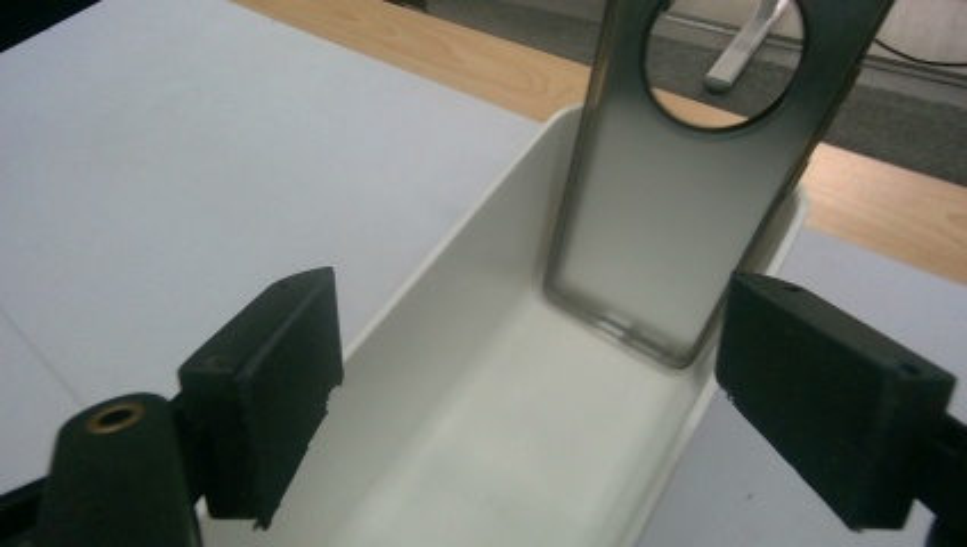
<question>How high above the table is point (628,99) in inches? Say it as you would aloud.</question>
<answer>four inches</answer>
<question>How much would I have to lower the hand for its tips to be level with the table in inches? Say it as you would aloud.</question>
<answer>five inches</answer>
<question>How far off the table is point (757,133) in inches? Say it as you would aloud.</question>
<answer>four inches</answer>
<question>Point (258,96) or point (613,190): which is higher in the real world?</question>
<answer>point (613,190)</answer>
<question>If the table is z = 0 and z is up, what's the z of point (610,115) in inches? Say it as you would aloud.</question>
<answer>four inches</answer>
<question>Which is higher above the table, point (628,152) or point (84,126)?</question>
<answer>point (628,152)</answer>
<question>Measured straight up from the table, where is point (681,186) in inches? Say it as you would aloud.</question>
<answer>three inches</answer>
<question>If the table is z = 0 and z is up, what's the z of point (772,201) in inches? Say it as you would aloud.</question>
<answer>four inches</answer>
